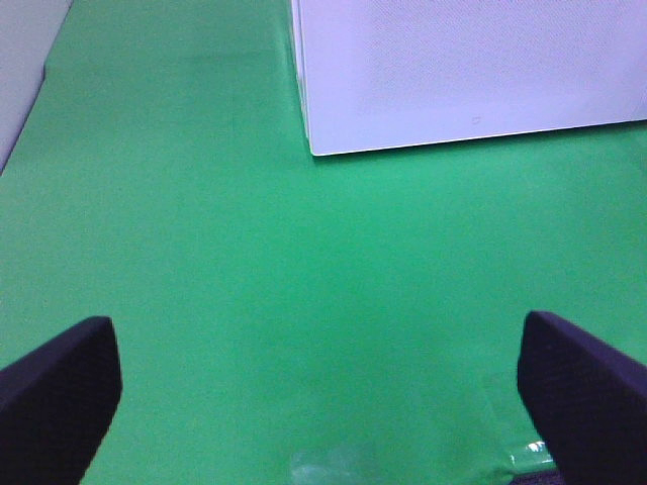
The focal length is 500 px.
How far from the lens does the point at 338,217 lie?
1.651ft

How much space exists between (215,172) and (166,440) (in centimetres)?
29.1

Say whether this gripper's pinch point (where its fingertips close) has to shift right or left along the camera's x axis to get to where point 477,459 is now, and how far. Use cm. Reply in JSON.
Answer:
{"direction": "right", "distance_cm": 10.6}

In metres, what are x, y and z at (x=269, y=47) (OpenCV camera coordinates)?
(-0.077, -0.256, 0.742)

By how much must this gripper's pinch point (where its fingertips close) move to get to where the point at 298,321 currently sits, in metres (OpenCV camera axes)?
(-0.019, 0.054, 0.302)

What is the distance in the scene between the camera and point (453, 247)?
46.8 centimetres

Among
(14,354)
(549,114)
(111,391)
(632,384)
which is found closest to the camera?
(632,384)

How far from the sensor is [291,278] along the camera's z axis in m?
0.455

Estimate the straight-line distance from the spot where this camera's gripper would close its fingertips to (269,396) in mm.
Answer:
282

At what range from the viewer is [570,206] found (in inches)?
19.48

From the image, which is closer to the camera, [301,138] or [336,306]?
[336,306]

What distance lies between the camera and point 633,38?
0.491 metres

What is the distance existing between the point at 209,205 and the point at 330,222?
130mm

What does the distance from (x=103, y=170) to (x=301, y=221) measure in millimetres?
247

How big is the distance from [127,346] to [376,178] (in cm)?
29.3

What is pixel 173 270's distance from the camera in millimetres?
469

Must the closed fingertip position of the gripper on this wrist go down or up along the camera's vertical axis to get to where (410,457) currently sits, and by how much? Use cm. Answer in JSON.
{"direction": "down", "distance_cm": 13.1}

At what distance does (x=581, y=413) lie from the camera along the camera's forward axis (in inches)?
3.84

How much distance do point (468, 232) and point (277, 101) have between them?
309mm

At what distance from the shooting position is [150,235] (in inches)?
19.69

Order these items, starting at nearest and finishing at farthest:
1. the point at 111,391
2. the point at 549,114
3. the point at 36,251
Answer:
the point at 111,391 → the point at 36,251 → the point at 549,114

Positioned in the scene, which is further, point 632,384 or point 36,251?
point 36,251

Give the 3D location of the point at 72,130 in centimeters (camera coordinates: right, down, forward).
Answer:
(-31.1, -11.2, 62.8)

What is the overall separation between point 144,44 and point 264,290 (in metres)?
0.510

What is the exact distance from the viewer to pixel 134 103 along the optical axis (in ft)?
2.174

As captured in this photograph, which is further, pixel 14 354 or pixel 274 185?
pixel 274 185

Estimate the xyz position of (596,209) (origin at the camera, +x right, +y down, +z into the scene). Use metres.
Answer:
(0.268, -0.011, 0.490)
